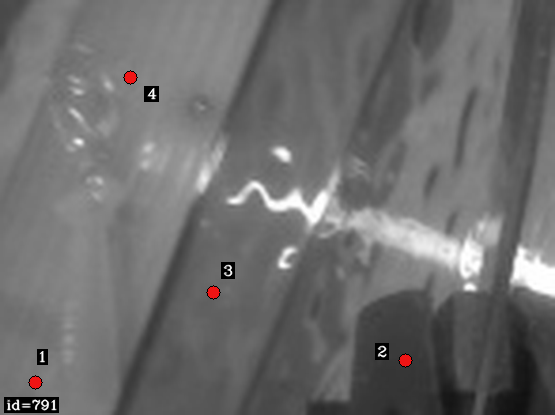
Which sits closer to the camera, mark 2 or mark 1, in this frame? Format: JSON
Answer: {"estimate": "mark 2"}
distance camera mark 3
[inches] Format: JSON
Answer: {"estimate_in": 7.3}
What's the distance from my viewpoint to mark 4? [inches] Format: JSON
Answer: {"estimate_in": 12.2}
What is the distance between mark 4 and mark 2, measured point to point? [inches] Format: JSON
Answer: {"estimate_in": 9.5}
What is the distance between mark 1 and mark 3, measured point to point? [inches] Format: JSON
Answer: {"estimate_in": 5.0}
